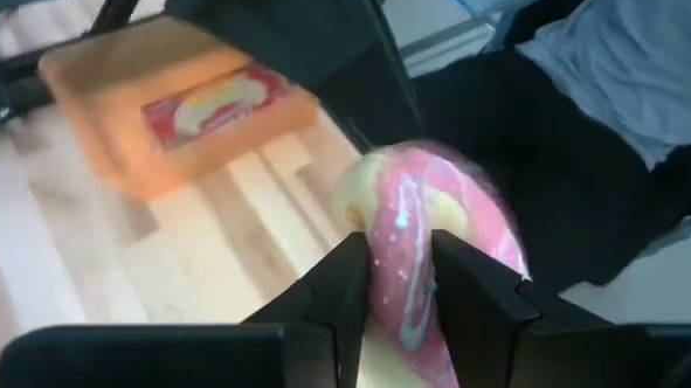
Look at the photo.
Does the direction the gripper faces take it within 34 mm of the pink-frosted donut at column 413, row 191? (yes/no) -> yes
